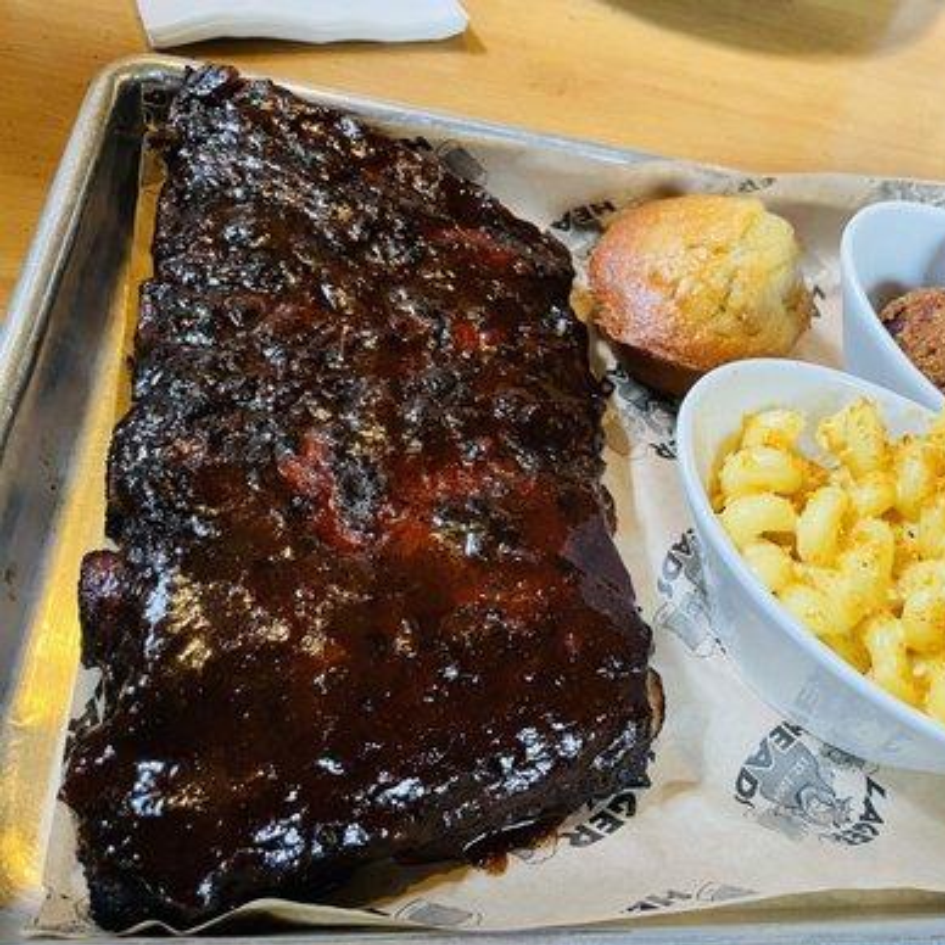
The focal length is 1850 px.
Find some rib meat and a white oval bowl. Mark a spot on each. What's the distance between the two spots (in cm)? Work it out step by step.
Rib meat: pixel (342, 529), depth ~ 49.9 cm
White oval bowl: pixel (858, 695), depth ~ 51.7 cm
Offset across the image ~ 14.9 cm
Depth offset = 51.7 - 49.9 = 1.8 cm
Total distance = sqrt(offset across the image**2 + depth offset**2) = sqrt(14.9**2 + 1.8**2) = 15.0 cm
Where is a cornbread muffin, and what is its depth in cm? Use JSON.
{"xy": [697, 288], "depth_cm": 60.2}
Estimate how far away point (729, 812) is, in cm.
52.3
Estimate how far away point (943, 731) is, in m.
0.512
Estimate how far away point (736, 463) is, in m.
0.555
